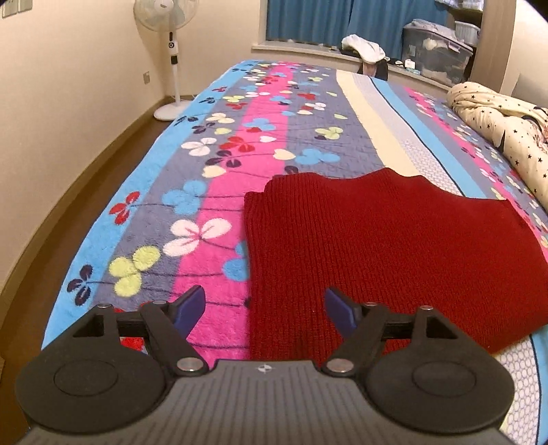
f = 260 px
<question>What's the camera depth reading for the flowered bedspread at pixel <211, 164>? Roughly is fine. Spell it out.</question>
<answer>forty-two centimetres</answer>
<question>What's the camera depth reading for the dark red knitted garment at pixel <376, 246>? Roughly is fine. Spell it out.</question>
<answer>twenty-seven centimetres</answer>
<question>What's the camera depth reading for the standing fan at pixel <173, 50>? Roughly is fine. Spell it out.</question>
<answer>one hundred thirty-nine centimetres</answer>
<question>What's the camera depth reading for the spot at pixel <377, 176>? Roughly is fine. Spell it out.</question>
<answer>thirty-seven centimetres</answer>
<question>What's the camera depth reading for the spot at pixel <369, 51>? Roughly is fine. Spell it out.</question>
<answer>one hundred forty-nine centimetres</answer>
